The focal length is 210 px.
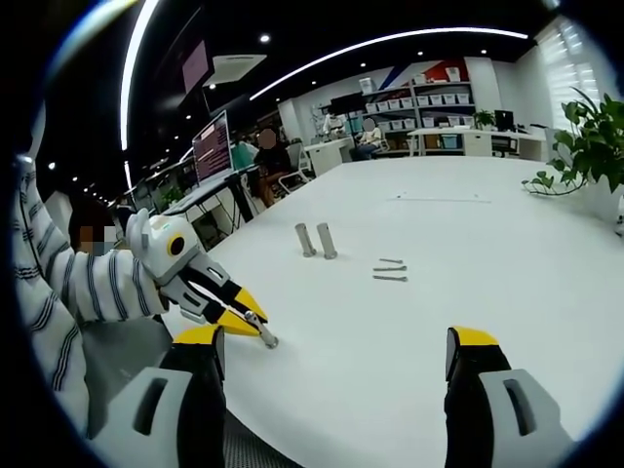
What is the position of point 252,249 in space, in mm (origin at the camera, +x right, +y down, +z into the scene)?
(-184, 26, 498)

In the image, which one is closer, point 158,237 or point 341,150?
point 158,237

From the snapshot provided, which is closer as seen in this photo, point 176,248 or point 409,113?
point 176,248

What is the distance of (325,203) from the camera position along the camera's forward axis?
25.33 inches

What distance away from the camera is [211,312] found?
0.193 m

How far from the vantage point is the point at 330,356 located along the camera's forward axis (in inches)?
8.11

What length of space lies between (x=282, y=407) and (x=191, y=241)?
21.1 centimetres

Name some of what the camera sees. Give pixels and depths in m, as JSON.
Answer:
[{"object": "cotter pins", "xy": [390, 269], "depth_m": 0.305}, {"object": "standing pins", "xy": [327, 241], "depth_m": 0.360}]

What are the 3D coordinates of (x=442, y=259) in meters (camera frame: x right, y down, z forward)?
(0.182, 0.033, 0.287)

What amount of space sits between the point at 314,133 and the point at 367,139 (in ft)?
8.031

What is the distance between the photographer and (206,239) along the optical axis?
2.340 m

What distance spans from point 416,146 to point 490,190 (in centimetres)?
463.5

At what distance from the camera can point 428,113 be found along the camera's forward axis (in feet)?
12.409

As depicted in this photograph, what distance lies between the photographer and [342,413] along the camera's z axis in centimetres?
14.2

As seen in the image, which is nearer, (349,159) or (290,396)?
(290,396)

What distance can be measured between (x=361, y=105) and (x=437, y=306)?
397.8 centimetres

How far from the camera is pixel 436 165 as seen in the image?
748mm

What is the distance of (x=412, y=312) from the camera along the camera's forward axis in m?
0.226
